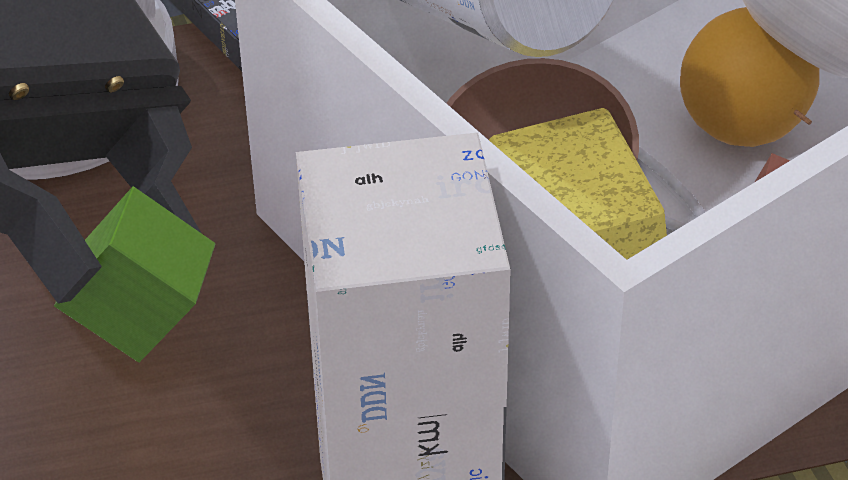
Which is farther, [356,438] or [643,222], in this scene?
[643,222]

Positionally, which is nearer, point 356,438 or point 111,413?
point 356,438

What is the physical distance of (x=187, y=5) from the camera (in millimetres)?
1114

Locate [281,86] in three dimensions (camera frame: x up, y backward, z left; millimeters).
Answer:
(69, -921, 64)

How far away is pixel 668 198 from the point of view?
1019 millimetres

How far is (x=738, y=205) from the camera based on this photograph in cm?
78.3

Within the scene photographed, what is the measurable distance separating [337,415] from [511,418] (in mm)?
129

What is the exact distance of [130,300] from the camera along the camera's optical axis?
0.490 m

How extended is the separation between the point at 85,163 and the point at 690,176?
30.5 cm

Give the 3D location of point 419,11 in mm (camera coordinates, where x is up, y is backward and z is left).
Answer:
(110, -987, 2)

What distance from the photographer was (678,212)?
101.3cm

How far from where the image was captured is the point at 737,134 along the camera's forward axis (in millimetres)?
1012

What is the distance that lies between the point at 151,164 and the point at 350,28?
0.333 meters

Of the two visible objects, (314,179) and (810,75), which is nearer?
(314,179)

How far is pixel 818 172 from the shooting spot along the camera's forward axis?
31.29 inches

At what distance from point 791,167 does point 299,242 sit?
11.12 inches

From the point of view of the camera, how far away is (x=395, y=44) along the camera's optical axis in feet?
3.250
